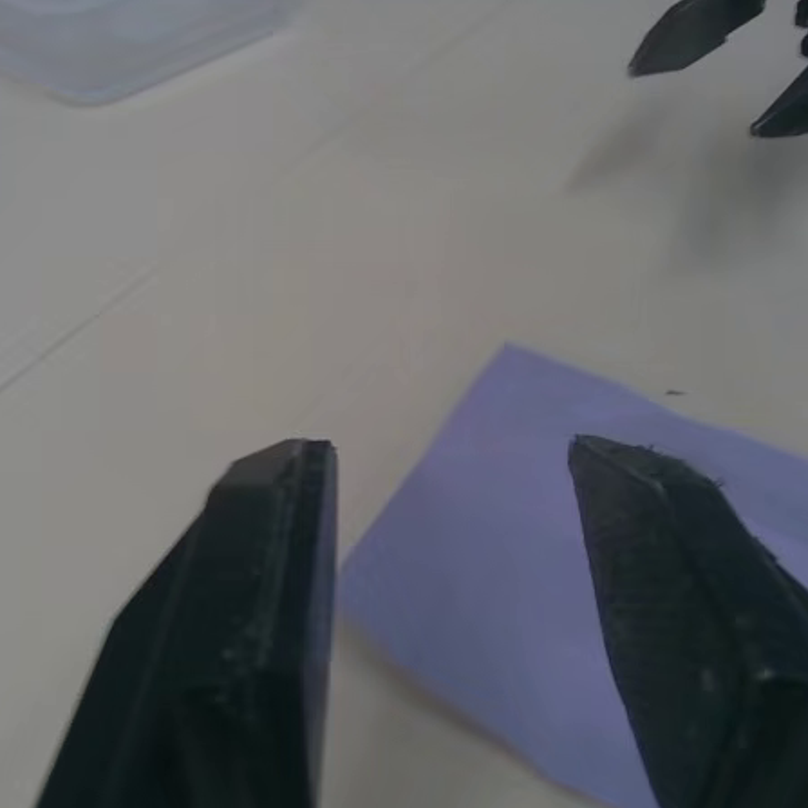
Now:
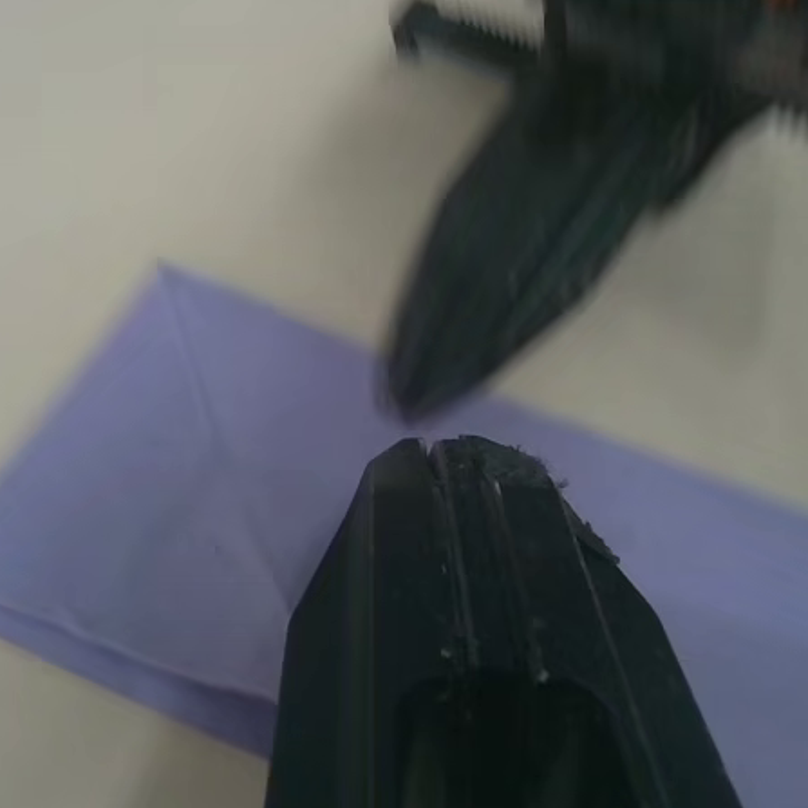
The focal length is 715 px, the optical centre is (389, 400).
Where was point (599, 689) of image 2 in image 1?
on the gripper
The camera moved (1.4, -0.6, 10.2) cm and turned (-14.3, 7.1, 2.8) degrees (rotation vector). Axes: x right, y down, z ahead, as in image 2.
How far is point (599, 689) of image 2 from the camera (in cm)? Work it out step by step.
In image 1: it moves with the camera, so can't triangulate
Depth by eye ≈ 5.5 cm
